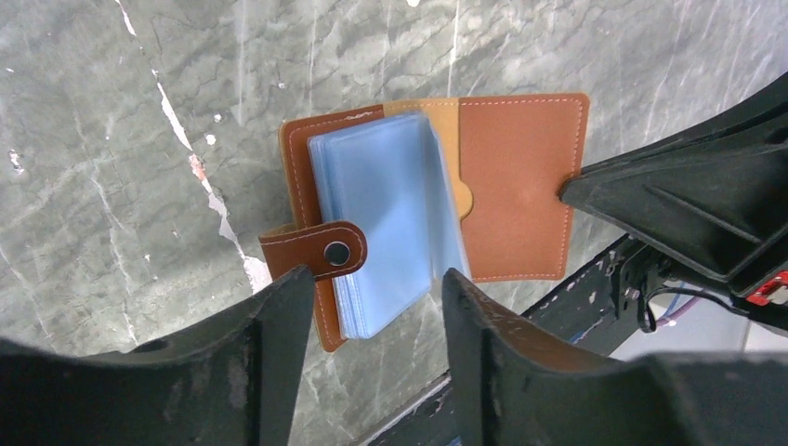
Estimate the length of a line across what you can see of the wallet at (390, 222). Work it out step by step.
Physical size ≈ 8.8 cm
Opposite edges: (373, 121), (405, 309)
Size in the image = √((405 - 373)² + (309 - 121)²) = 191 px
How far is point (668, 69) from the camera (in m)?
0.323
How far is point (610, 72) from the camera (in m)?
0.283
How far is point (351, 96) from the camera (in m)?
0.183
